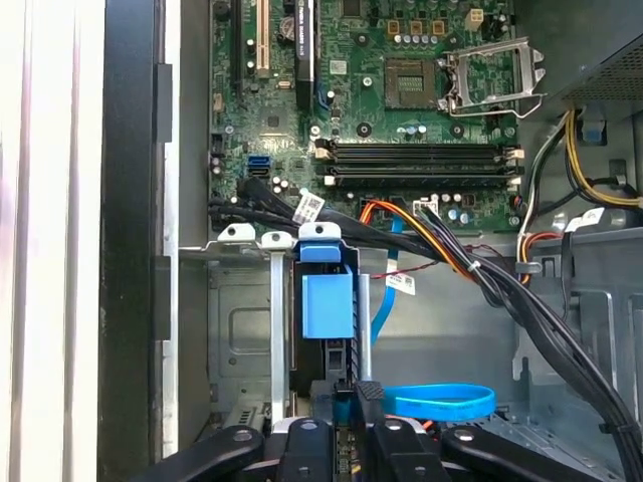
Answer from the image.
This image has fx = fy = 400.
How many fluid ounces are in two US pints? There are 32 US fluid ounces in two US pints.
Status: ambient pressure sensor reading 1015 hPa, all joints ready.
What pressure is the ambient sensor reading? 1015 hPa
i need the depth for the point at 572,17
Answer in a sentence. The depth is 26.5 centimeters.
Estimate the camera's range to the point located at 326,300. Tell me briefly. Looks like 16.5 centimeters.
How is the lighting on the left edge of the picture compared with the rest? The left edge is very bright and looks washed out, while the rest is more evenly lit.
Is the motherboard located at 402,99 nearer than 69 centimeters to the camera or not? yes
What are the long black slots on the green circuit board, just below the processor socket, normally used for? They hold memory modules (RAM) for the computer.
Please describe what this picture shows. It shows the inside of an open desktop computer case, with a green circuit board, bundles of black and coloured cables, blue flat cables and a black gripper reaching in from the bottom.
